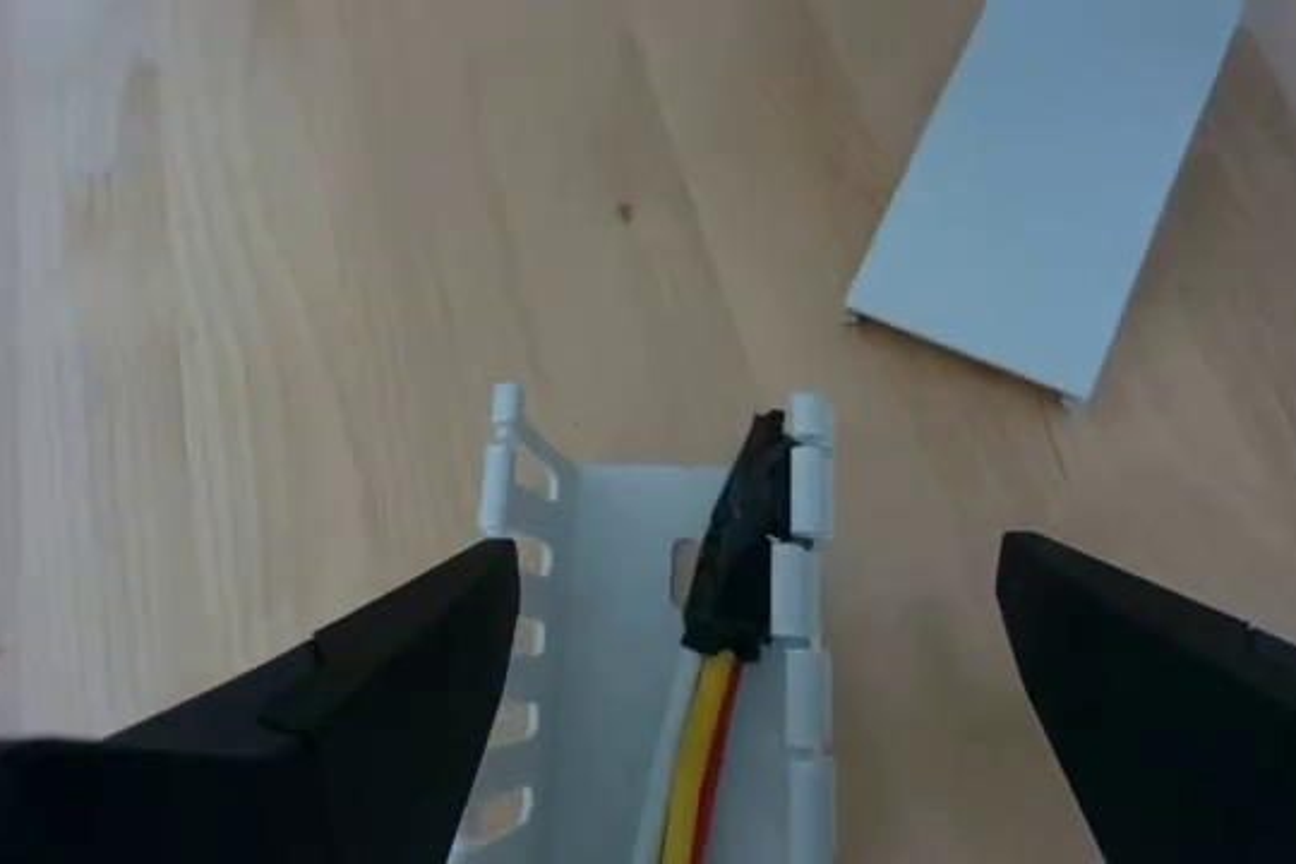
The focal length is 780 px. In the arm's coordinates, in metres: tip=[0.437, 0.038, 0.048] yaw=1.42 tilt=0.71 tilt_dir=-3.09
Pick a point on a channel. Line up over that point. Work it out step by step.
Channel: pixel (630, 598)
Going straight down, the gripper lands at: (770, 601)
Gap right in the picture: about -0.029 m
Gap up in the picture: about 0.005 m
Picture right, in the arm's axes = (cos(yaw), sin(yaw)) = (cos(1.42), sin(1.42)) = (0.150, 0.989)
Picture up, in the arm's axes = (-sin(yaw), cos(yaw)) = (-0.989, 0.150)
Move = gap right * picture right + gap up * picture up = -0.029 * (0.150, 0.989) + 0.005 * (-0.989, 0.150) = (-0.009, -0.028) m
Target = tip + move = (0.437, 0.038) + (-0.009, -0.028) = (0.428, 0.010) m
Length of the move = sqrt((-0.009)^2 + (-0.028)^2) = 0.029 m
Lined up before the move (within 0.02 m)? 0.029 >= 0.02, so no
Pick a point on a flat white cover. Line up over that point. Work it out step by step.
Flat white cover: pixel (1040, 178)
Going straight down, the gripper lands at: (770, 601)
Gap right in the picture: about 0.059 m
Gap up in the picture: about 0.089 m
Picture right, in the arm's axes = (cos(yaw), sin(yaw)) = (cos(1.42), sin(1.42)) = (0.150, 0.989)
Picture up, in the arm's axes = (-sin(yaw), cos(yaw)) = (-0.989, 0.150)
Move = gap right * picture right + gap up * picture up = 0.059 * (0.150, 0.989) + 0.089 * (-0.989, 0.150) = (-0.079, 0.072) m
Target = tip + move = (0.437, 0.038) + (-0.079, 0.072) = (0.358, 0.110) m
Length of the move = sqrt((-0.079)^2 + 0.072^2) = 0.107 m
Lined up before the move (within 0.02 m)? 0.107 >= 0.02, so no
